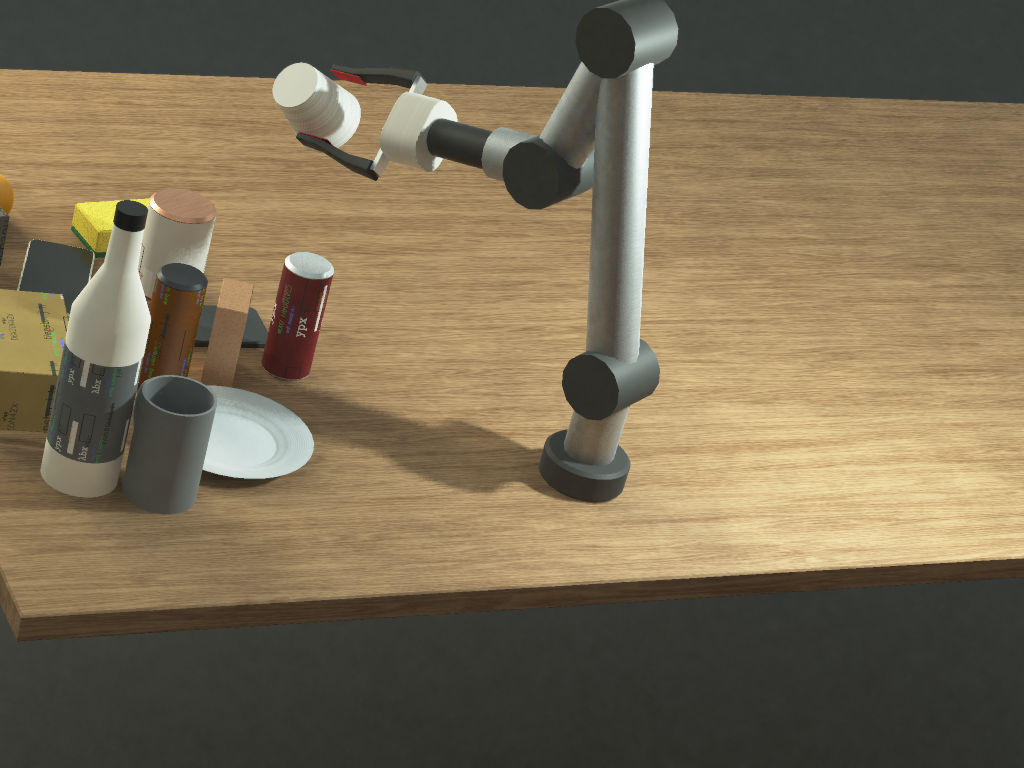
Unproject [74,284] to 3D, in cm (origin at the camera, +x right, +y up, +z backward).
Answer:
(-47.5, 10.8, -307.3)

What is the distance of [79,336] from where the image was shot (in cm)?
266.2

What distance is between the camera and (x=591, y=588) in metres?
2.836

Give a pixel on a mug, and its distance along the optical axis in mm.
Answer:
[168,443], 2709 mm

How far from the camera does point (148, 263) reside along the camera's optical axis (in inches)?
121.26

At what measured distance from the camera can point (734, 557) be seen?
9.637ft

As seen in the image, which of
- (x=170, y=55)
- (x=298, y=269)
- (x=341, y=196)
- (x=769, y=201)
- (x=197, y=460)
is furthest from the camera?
(x=170, y=55)

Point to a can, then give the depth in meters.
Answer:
[297,316], 2.979 meters

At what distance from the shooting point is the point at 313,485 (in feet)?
9.384

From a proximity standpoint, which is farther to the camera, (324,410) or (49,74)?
(49,74)

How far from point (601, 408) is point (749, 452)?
29.0cm

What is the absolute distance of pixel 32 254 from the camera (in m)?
3.107

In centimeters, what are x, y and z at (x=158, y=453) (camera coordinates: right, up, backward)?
(-34.0, -6.7, -271.6)

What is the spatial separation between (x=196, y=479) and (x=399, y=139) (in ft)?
1.485

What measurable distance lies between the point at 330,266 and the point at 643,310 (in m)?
0.518

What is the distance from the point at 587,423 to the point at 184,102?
0.874 meters

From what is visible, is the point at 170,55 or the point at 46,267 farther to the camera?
the point at 170,55

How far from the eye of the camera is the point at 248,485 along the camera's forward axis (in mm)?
2831

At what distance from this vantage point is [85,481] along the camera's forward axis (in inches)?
107.61
